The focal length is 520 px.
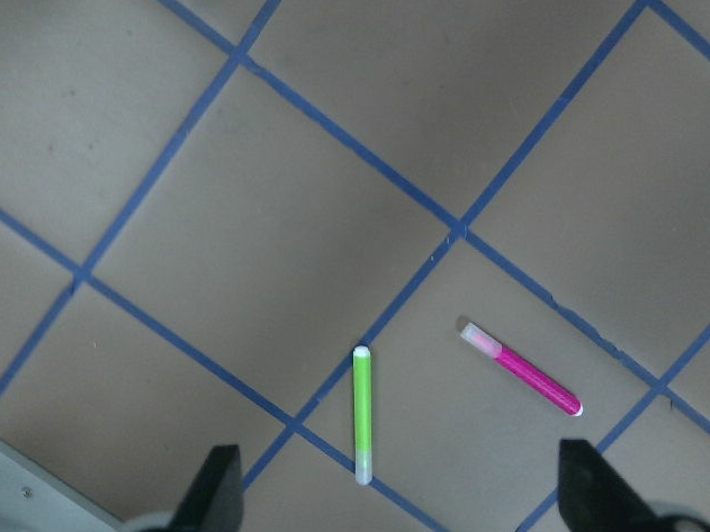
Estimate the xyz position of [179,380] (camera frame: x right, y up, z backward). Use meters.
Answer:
(-0.164, -0.107, -0.489)

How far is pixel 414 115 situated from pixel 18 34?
339 millimetres

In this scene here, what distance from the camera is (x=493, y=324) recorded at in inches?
18.60

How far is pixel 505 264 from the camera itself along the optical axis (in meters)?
0.463

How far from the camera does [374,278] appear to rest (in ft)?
1.534

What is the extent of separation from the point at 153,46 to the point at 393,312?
0.998 ft

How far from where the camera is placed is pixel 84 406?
0.496 m

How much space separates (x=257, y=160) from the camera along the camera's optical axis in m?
0.451

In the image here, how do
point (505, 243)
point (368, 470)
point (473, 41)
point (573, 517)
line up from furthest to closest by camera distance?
point (368, 470) > point (505, 243) > point (473, 41) > point (573, 517)

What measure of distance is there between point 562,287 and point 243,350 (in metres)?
0.293

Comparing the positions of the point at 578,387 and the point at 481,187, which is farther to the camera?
the point at 578,387

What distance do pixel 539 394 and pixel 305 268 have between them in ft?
0.805

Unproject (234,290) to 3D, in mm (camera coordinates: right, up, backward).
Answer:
(-108, -22, -472)

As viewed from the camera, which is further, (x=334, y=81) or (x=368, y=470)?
(x=368, y=470)

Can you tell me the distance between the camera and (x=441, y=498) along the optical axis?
505 millimetres

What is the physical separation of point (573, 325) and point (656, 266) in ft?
0.290

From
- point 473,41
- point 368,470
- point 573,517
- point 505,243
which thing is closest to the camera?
point 573,517

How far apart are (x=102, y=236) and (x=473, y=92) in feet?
1.132

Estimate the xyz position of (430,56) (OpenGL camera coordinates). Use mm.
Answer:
(62, 173, -433)

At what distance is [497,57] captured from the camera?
432 mm

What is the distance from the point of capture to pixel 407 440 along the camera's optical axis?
495mm

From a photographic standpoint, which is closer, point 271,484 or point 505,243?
point 505,243

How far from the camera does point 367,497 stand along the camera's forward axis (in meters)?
0.507
